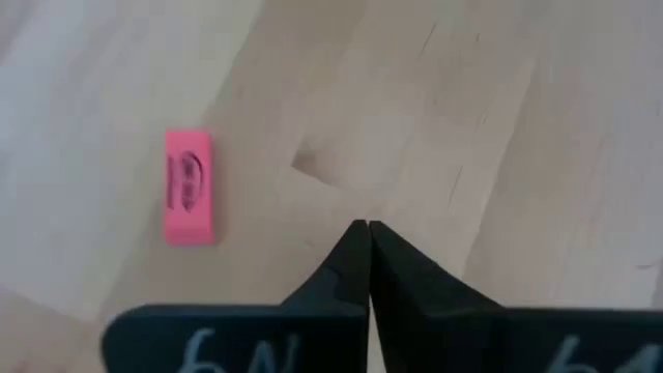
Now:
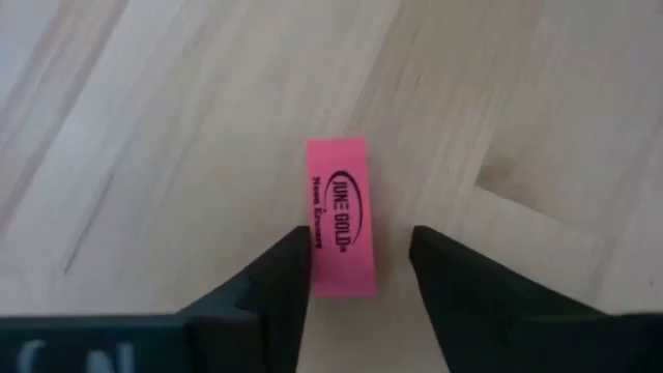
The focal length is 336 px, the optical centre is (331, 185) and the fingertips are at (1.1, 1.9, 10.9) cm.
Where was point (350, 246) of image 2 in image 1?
[193, 208]
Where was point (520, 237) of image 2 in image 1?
[318, 202]
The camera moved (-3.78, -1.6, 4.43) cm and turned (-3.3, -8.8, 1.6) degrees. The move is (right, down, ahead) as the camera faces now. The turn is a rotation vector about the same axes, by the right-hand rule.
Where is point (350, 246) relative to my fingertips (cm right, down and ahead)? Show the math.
Match in image 1: (193, 208)
Lens distortion: small
Corrected for the turn = (193, 208) rotated by (3.3, 8.8, -1.6) degrees = (251, 191)
Disparity in x = 251 − 350 = -99 px
Pixels from centre = 251 − 331 = -80 px
Depth = (focal length × move right − pixels from centre × move ahead) ÷ disparity = (336 × (-3.78) − (-80) × 4.43) ÷ (-99) = (-1270.08 − (-354.4)) ÷ (-99) = -915.68 ÷ (-99) = 9.2 cm
Right of the camera = (x − centre x) × depth ÷ focal length = (350 − 331) × 9.2 ÷ 336 = 0.5 cm
Down from the camera = (y − centre y) × depth ÷ focal length = (246 − 185) × 9.2 ÷ 336 = 1.7 cm
Offset = (right, down, depth) − fingertips = (0.5, 1.7, 9.2) − (1.1, 1.9, 10.9) = (-0.6, -0.2, -1.7) cm
Between the fingers? yes
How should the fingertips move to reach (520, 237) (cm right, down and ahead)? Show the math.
Match in image 1: (318, 202)
Lens distortion: small
Corrected for the turn = (318, 202) rotated by (3.3, 8.8, -1.6) degrees = (370, 182)
Disparity in x = 370 − 520 = -150 px
Pixels from centre = 370 − 331 = 39 px
Depth = (focal length × move right − pixels from centre × move ahead) ÷ disparity = (336 × (-3.78) − 39 × 4.43) ÷ (-150) = (-1270.08 − 172.77) ÷ (-150) = -1442.85 ÷ (-150) = 9.6 cm
Right of the camera = (x − centre x) × depth ÷ focal length = (520 − 331) × 9.6 ÷ 336 = 5.4 cm
Down from the camera = (y − centre y) × depth ÷ focal length = (237 − 185) × 9.6 ÷ 336 = 1.5 cm
Offset = (right, down, depth) − fingertips = (5.4, 1.5, 9.6) − (1.1, 1.9, 10.9) = (4.3, -0.4, -1.3) cm
Between the fingers? maybe
